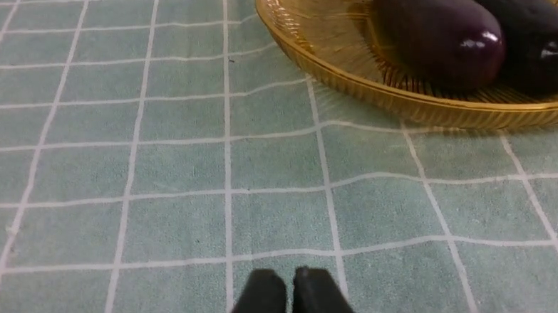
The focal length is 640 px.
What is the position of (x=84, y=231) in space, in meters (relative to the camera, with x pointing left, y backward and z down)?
(0.085, -0.282, 0.033)

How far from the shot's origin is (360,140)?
32.4cm

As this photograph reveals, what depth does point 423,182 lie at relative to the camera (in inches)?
11.87

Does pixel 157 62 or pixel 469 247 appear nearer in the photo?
pixel 469 247

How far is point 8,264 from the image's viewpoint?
10.61 inches

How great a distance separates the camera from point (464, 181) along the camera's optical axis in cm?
30.2

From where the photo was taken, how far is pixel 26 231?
283 mm

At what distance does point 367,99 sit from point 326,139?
29mm

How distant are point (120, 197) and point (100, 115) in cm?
6.5

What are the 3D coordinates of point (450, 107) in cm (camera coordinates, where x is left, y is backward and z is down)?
(-7.7, -29.1, -2.2)

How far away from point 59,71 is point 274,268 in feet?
0.63

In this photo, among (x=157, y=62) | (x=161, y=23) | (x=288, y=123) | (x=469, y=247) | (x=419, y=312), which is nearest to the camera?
(x=419, y=312)

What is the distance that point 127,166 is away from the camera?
0.31m

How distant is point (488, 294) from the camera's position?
25.5 centimetres

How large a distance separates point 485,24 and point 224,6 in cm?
17.8

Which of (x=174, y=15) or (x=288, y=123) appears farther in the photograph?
(x=174, y=15)

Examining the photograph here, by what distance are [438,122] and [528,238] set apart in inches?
2.74

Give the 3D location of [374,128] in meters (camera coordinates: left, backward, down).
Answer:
(-0.049, -0.330, -0.014)

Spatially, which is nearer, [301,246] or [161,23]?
[301,246]

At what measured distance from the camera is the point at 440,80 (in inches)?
13.18

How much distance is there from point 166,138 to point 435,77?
0.469 ft

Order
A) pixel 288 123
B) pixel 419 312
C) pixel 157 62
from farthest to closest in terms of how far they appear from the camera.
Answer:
1. pixel 157 62
2. pixel 288 123
3. pixel 419 312

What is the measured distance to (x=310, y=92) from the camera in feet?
1.16
